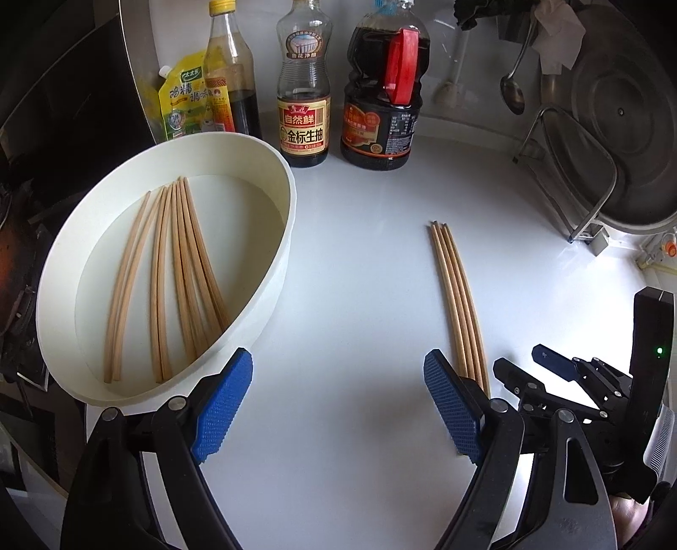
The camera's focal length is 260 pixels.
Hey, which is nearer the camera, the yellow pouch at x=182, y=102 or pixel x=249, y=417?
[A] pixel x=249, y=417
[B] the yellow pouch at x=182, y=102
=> [A]
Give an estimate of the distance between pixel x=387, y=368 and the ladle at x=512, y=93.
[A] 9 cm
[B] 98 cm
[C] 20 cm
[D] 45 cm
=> [D]
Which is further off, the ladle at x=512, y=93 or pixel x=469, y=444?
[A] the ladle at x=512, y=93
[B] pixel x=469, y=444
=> [A]
